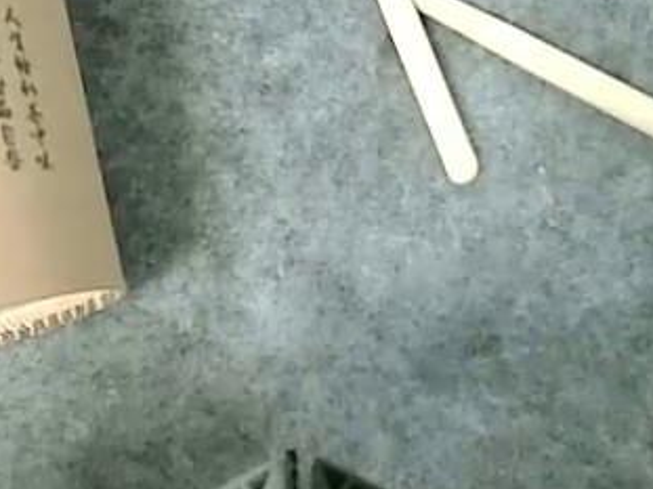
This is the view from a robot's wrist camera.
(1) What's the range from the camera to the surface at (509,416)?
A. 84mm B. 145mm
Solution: B
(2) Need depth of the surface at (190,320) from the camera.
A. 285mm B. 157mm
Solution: B
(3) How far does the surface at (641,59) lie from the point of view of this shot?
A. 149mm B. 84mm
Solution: A
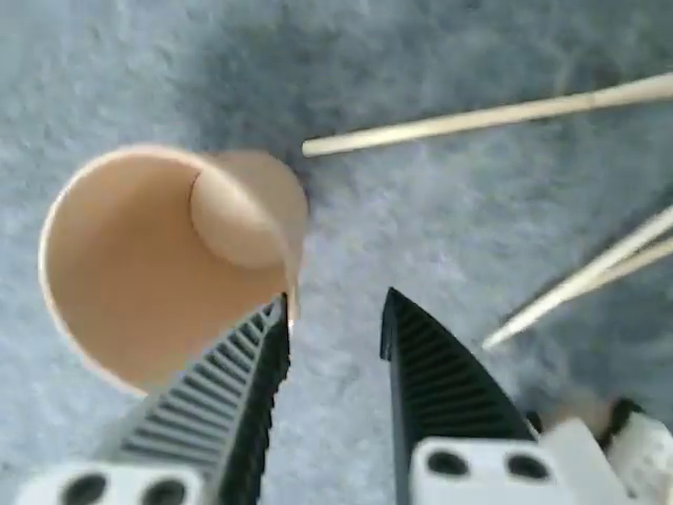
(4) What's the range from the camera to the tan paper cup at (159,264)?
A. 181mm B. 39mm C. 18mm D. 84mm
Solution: A
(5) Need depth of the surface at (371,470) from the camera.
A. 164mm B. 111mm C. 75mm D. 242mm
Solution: D
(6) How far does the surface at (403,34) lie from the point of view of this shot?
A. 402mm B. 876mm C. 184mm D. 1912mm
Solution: C
